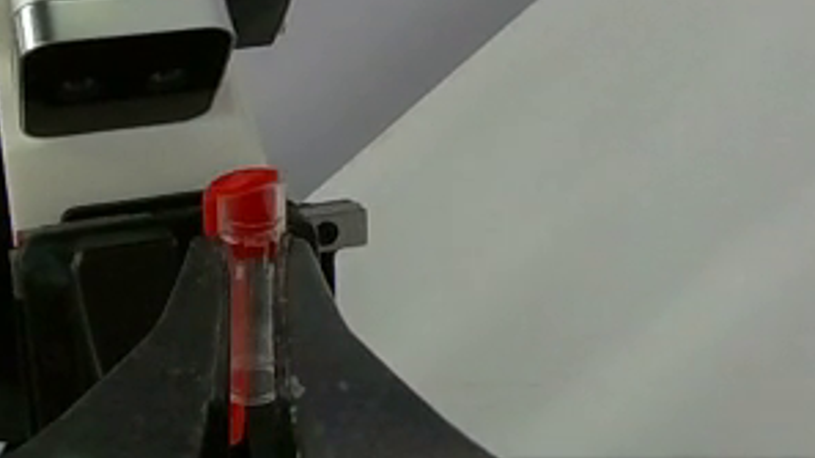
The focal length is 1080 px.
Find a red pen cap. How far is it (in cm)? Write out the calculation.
Position in the image: (242, 204)
Edge pixels: (204, 211), (284, 211)
Apparent span = 284 − 204 = 80 px
Actual span ≈ 1.1 cm
Depth = focal length × actual span / apparent span = 1080 × 1.1 / 80 = 14.8 cm
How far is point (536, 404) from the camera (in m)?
0.516
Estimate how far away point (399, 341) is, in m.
0.611
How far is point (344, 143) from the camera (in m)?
0.844
